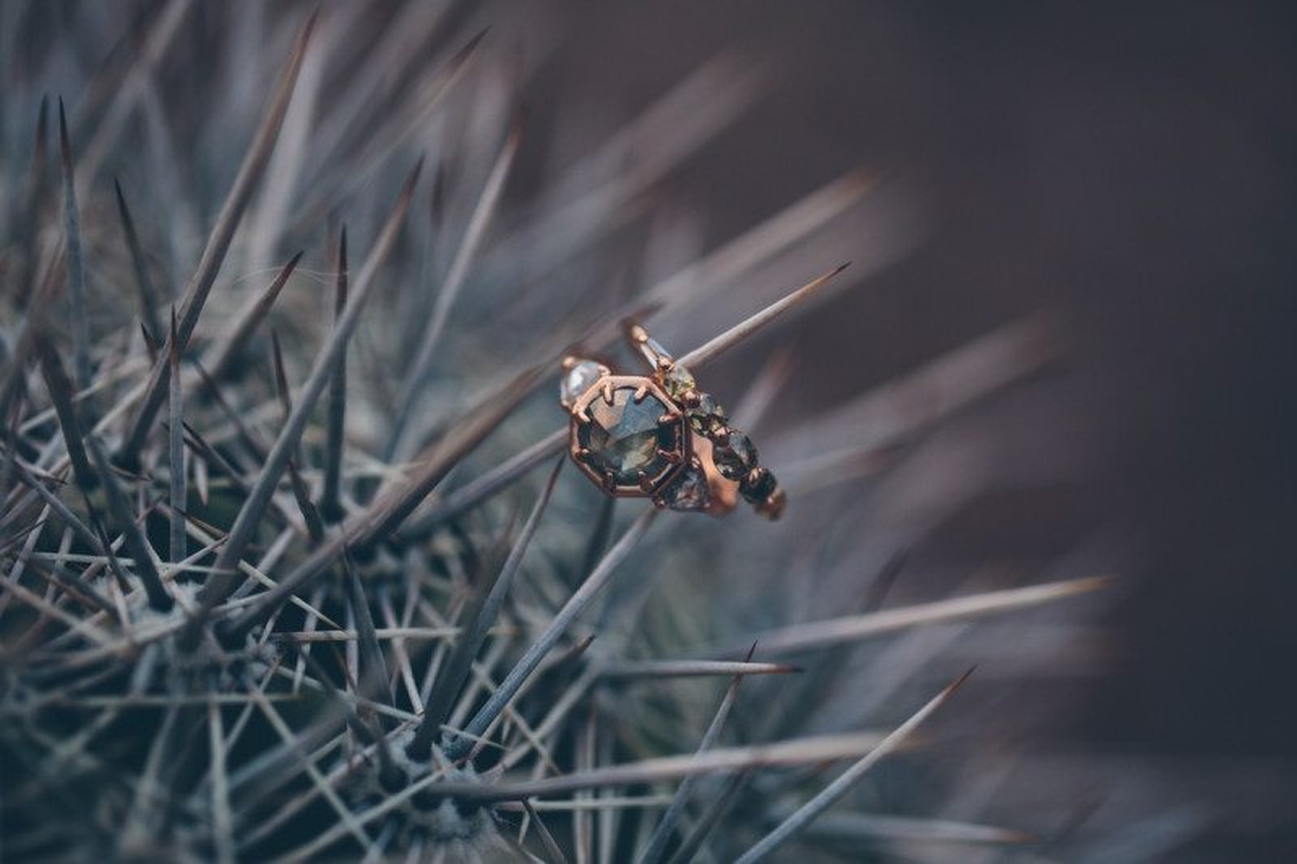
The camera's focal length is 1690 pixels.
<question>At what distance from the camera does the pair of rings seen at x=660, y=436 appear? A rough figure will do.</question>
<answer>About 13 centimetres.</answer>
